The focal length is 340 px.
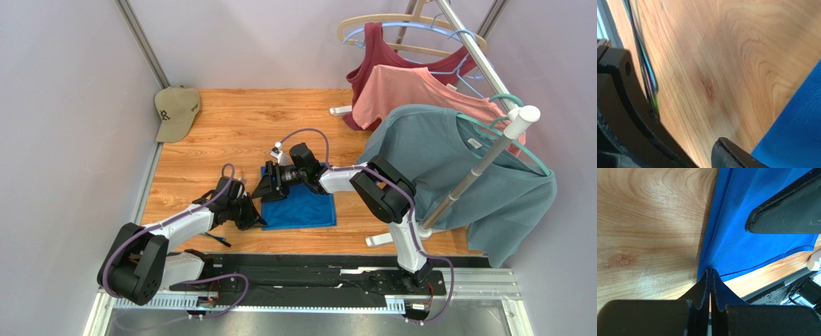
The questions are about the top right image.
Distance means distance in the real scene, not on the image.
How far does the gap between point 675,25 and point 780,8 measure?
111 mm

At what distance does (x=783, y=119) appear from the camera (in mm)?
167

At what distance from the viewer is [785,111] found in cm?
16.5

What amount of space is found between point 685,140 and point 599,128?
11.7 centimetres

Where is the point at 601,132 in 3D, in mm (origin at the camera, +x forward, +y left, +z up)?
(161, 52, -24)

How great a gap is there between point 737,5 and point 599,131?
0.098 metres

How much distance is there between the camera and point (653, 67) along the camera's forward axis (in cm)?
31.1

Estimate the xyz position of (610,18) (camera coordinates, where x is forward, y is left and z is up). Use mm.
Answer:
(419, 124, 82)

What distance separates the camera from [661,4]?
0.275 m

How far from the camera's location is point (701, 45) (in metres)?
0.228

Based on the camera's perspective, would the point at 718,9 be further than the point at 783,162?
Yes

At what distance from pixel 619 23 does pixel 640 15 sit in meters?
0.073

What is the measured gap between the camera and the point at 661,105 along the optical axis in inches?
11.95

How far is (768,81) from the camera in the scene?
0.582 feet

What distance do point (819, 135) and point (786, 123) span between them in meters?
0.018

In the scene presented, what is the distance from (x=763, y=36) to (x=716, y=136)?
0.080 meters

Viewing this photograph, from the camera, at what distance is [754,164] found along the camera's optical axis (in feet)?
0.354

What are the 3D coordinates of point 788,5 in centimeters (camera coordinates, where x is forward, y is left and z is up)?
(16.0, -3.3, 3.4)

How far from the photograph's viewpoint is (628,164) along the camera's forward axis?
0.575ft
